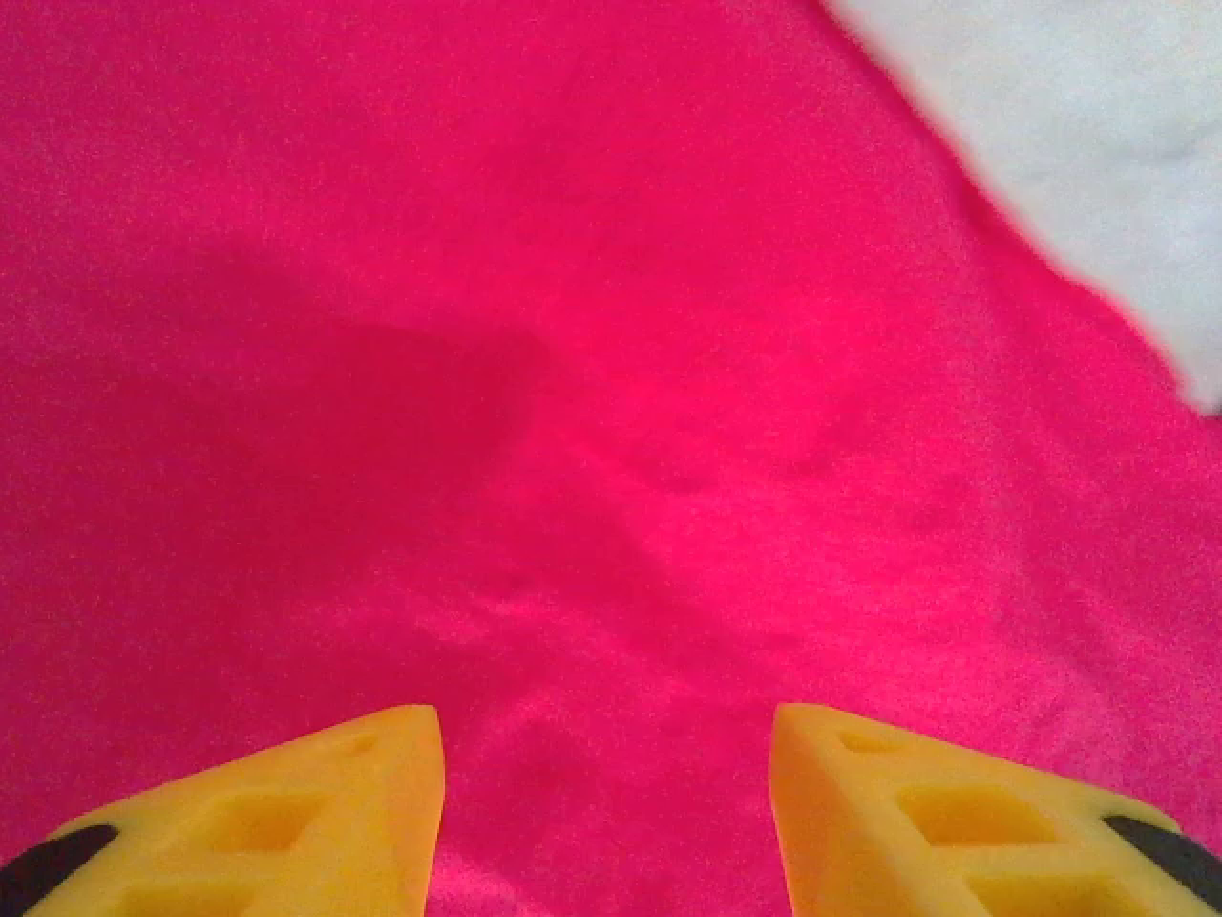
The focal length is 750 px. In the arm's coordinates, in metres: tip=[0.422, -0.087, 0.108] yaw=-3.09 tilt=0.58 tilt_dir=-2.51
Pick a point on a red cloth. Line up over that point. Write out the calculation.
Red cloth: pixel (569, 373)
Going straight down, the gripper lands at: (426, 575)
Gap right in the image ≈ 0.034 m
Gap up in the image ≈ 0.043 m
Image right, in the arm's axes = (cos(yaw), sin(yaw)) = (cos(-3.09), sin(-3.09)) = (-0.999, -0.052)
Image up, in the arm's axes = (-sin(yaw), cos(yaw)) = (0.052, -0.999)
Move = gap right × image right + gap up × image up = 0.034 × (-0.999, -0.052) + 0.043 × (0.052, -0.999) = (-0.032, -0.045) m
New position = tip + move = (0.422, -0.087) + (-0.032, -0.045) = (0.390, -0.132) m
Distance to move = √((-0.032)² + (-0.045)²) = 0.055 m
Lined up before moving (within 0.02 m)? 0.055 ≥ 0.02, so no
